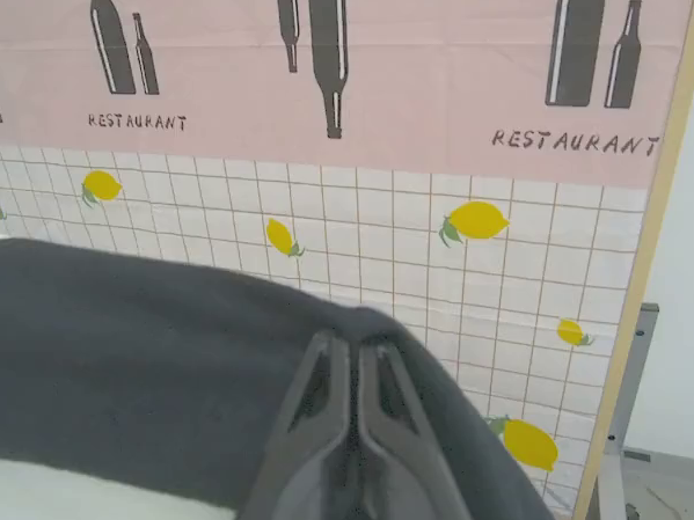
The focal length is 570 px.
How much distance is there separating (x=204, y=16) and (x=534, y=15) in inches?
15.73

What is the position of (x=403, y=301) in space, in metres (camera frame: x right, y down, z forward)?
(0.083, 0.060, 0.817)

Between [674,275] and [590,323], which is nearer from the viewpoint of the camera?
[590,323]

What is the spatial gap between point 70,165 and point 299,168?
1.352 feet

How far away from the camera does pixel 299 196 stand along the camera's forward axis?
2.645 feet

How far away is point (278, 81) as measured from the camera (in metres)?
0.742

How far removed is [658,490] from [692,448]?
0.097 metres

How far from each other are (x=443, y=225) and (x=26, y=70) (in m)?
0.673

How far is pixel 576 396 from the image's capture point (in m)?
0.787

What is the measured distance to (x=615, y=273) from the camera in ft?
2.285

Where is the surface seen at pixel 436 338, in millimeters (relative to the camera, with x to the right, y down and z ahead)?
(131, 115, 826)

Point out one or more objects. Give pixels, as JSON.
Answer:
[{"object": "garment", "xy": [77, 364]}]

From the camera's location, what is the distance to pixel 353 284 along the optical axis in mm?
838

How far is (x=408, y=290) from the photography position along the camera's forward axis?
809mm

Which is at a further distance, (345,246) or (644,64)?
(345,246)

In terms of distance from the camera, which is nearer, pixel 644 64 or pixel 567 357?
pixel 644 64

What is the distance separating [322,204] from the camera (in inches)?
31.41

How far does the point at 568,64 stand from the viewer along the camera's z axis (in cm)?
62.1
